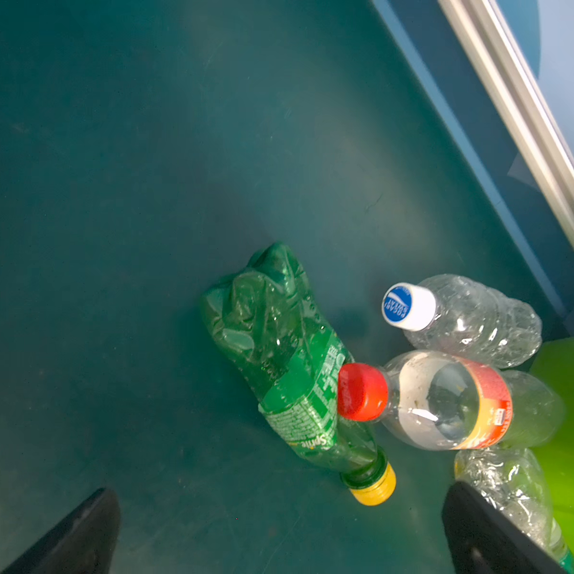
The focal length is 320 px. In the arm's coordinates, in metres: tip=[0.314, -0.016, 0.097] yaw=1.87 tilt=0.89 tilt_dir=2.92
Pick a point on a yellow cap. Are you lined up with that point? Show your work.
Yellow cap: at (371, 495)
Going straight down, the gripper lands at: (187, 450)
Error right in the picture ~ 0.102 m
Error up in the picture ~ -0.027 m
Picture right, in the arm's axes = (cos(yaw), sin(yaw)) = (cos(1.87), sin(1.87)) = (-0.295, 0.956)
Picture up, in the arm's axes = (-sin(yaw), cos(yaw)) = (-0.956, -0.295)
Move = error right * picture right + error up * picture up = 0.102 * (-0.295, 0.956) + (-0.027) * (-0.956, -0.295) = (-0.004, 0.105) m
New position = tip + move = (0.314, -0.016) + (-0.004, 0.105) = (0.310, 0.089) m
Length of the move = sqrt((-0.004)**2 + 0.105**2) = 0.105 m
Lined up (within 0.02 m)? 0.105 >= 0.02, so no
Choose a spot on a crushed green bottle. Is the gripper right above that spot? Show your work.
Crushed green bottle: at (270, 329)
Going straight down, the gripper lands at: (187, 450)
Error right in the picture ~ 0.019 m
Error up in the picture ~ 0.052 m
Picture right, in the arm's axes = (cos(yaw), sin(yaw)) = (cos(1.87), sin(1.87)) = (-0.295, 0.956)
Picture up, in the arm's axes = (-sin(yaw), cos(yaw)) = (-0.956, -0.295)
Move = error right * picture right + error up * picture up = 0.019 * (-0.295, 0.956) + 0.052 * (-0.956, -0.295) = (-0.055, 0.003) m
New position = tip + move = (0.314, -0.016) + (-0.055, 0.003) = (0.259, -0.013) m
Length of the move = sqrt((-0.055)**2 + 0.003**2) = 0.055 m
Lined up (within 0.02 m)? 0.055 >= 0.02, so no
